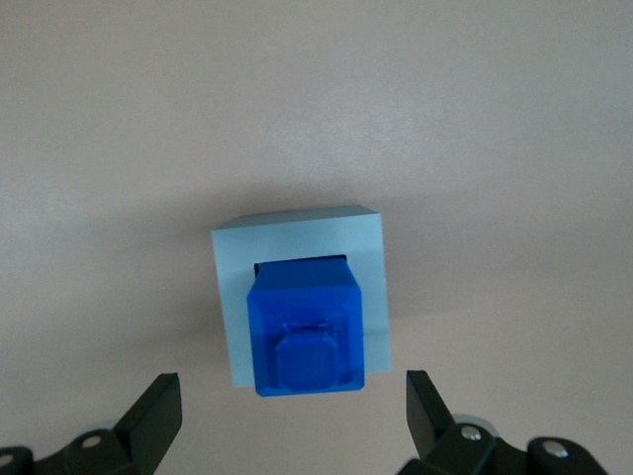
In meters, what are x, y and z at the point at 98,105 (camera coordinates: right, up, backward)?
(-0.155, 0.093, -0.264)

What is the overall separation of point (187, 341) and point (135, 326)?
0.041 m

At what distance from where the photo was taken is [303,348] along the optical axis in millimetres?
142

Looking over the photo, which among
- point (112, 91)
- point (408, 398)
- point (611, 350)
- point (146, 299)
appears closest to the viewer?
point (408, 398)

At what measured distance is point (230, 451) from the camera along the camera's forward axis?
1.016 ft

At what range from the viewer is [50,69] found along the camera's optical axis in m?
0.259

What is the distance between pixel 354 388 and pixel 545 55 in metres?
0.270

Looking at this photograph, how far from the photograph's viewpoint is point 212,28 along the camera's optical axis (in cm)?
25.9

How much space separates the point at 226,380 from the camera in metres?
0.300

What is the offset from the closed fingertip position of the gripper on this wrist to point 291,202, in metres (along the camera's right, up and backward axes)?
(-0.012, 0.080, -0.126)

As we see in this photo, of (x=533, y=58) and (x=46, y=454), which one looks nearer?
(x=533, y=58)

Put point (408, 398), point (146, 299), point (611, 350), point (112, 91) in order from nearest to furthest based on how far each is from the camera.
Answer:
point (408, 398), point (112, 91), point (146, 299), point (611, 350)

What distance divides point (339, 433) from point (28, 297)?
264 millimetres

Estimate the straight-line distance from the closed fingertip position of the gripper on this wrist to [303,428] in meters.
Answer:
0.186

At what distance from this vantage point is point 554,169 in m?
0.286

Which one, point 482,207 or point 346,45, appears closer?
point 346,45

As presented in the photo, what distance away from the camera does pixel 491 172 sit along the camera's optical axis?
284 mm

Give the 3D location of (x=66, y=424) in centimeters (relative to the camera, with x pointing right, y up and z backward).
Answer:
(-20.2, -14.7, -29.9)

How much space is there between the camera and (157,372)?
0.297m

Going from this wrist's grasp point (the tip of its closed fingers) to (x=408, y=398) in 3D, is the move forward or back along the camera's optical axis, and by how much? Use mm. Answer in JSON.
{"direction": "back", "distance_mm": 21}

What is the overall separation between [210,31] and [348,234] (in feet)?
0.570

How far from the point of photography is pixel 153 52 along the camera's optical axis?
10.24 inches

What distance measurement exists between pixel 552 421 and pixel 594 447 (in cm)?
4.7

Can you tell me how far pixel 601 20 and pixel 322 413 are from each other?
0.361 metres

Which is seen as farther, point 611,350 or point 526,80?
point 611,350

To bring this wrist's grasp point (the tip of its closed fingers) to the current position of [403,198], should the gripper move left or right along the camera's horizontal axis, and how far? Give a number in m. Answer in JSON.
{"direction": "right", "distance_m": 0.071}

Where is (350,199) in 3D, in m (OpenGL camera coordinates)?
(0.022, 0.029, -0.283)
